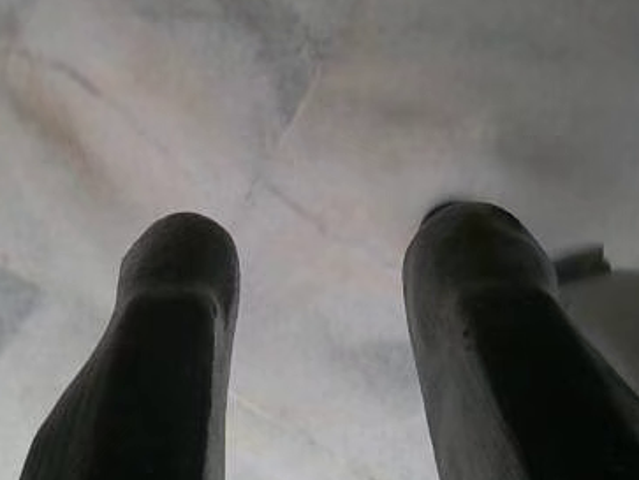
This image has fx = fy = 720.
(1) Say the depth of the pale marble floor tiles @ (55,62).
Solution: approx. 605 millimeters
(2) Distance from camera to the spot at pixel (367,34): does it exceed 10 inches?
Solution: yes
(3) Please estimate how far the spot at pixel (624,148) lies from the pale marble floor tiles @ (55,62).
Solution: approx. 472 millimeters
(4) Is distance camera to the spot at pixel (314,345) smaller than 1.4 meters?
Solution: yes
